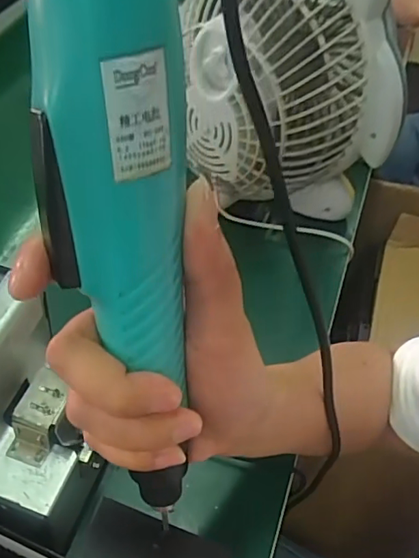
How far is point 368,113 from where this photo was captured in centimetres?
56.4

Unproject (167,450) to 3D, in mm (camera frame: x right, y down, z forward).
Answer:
(-17, 70, 195)

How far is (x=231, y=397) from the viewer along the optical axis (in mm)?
206

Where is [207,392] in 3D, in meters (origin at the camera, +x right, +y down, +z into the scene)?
(-0.001, 0.047, 0.203)

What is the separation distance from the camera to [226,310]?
7.47 inches

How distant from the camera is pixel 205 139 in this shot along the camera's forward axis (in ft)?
1.886

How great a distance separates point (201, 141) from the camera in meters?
0.581

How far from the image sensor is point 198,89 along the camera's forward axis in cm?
55.2

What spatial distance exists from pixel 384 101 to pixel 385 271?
0.332 m

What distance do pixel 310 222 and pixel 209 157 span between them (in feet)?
0.438

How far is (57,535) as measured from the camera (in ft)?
1.054

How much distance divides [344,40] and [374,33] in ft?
0.094

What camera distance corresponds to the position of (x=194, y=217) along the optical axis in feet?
0.577

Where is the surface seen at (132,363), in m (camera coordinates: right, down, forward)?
(-0.029, 0.032, 0.183)

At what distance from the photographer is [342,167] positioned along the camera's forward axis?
62.4cm
